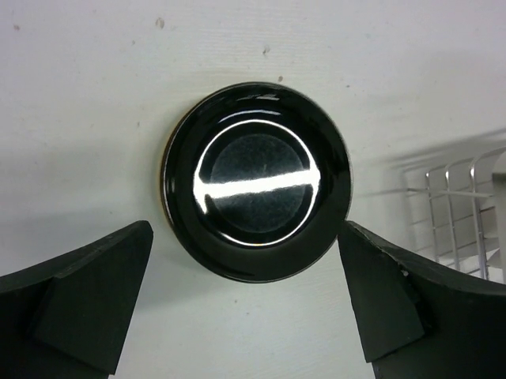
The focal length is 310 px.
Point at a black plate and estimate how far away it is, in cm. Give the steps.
Location: (255, 177)
Edges: (255, 82), (255, 281)
Span in pixels = 281 - 82 = 199 px
Actual span ≈ 15.6 cm
Distance from the camera = focal length · actual span / span in pixels = 310 · 15.6 / 199 = 24.3 cm
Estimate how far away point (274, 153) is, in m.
0.262
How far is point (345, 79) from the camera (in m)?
0.293
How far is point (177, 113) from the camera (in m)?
0.248
